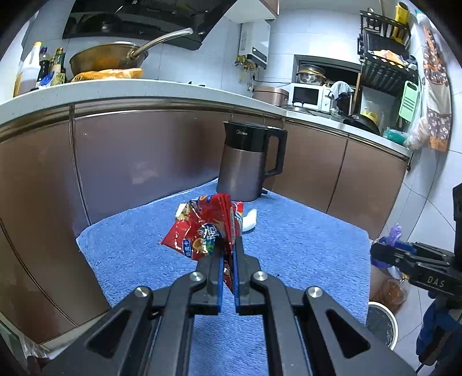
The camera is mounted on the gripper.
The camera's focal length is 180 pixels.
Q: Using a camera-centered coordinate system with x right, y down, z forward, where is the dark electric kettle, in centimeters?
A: [4.4, -5.7, 53.7]
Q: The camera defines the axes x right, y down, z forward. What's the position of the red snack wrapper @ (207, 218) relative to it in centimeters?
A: [-1.4, 1.7, 12.1]
